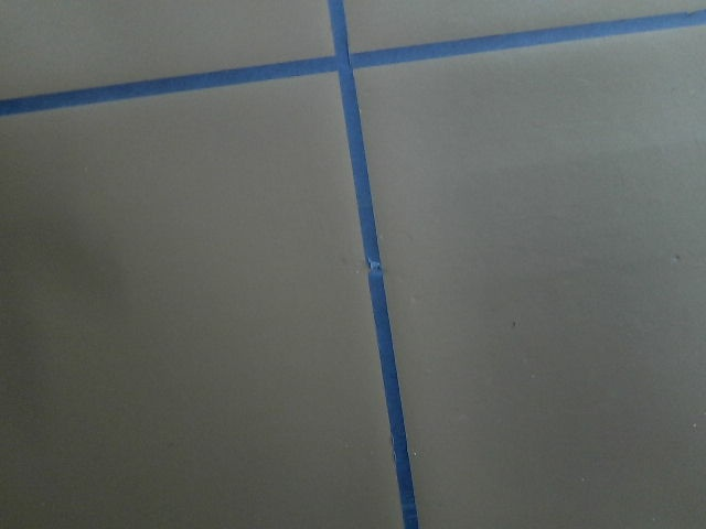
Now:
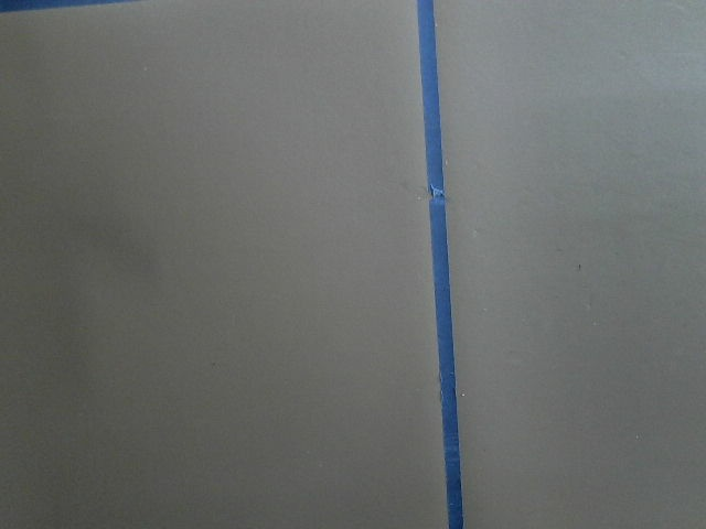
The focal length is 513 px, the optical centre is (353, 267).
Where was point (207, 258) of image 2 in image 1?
[161, 343]
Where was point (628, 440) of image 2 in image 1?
[574, 483]
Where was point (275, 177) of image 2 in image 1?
[220, 262]
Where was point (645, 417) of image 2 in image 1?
[588, 460]
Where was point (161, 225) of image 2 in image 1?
[114, 315]
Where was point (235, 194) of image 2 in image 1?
[183, 280]
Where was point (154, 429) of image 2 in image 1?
[120, 511]
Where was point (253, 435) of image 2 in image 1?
[216, 510]
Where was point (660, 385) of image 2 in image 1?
[599, 429]
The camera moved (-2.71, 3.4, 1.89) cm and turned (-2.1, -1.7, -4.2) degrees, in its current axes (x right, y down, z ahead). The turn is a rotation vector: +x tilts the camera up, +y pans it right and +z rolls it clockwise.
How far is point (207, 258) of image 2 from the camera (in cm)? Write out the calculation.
In image 1: (161, 343)
Lens distortion: small
With the camera's turn undone = (161, 343) rotated by (2.1, 1.7, 4.2) degrees = (175, 310)
Shift in y = 310 - 258 = 52 px
Pixels from centre = 310 - 267 = 43 px
Depth = (focal length * move down - pixels from centre * move ahead) / shift = (513 * 3.4 - 43 * 1.89) / 52 = (1744.2 - 81.27) / 52 = 1662.93 / 52 = 32.0 cm
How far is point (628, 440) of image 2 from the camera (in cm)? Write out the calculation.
In image 1: (574, 483)
Lens distortion: small
With the camera's turn undone = (574, 483) rotated by (2.1, 1.7, 4.2) degrees = (573, 480)
Shift in x = 573 - 628 = -55 px
Pixels from centre = 573 - 353 = 220 px
Depth = (focal length * move right - pixels from centre * move ahead) / shift = (513 * (-2.71) - 220 * 1.89) / (-55) = (-1390.23 - 415.8) / (-55) = -1806.03 / (-55) = 32.8 cm
